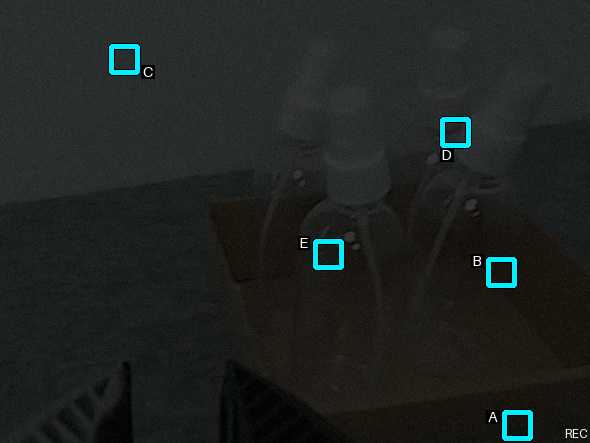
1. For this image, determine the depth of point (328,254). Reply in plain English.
The distance from the camera to point (328,254) is 29.1 centimetres.
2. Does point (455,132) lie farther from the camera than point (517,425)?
Yes
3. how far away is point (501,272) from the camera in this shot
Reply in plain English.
Looking through the camera, point (501,272) is about 41.5 centimetres away.
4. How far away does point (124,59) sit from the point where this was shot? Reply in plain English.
Measured from the camera, point (124,59) is 46.4 centimetres away.
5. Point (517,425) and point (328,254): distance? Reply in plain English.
In the real scene, point (517,425) and point (328,254) are separated by 9.6 centimetres, point to point.
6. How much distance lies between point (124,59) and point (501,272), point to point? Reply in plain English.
The segment joining point (124,59) and point (501,272) has a length of 26.0 centimetres.
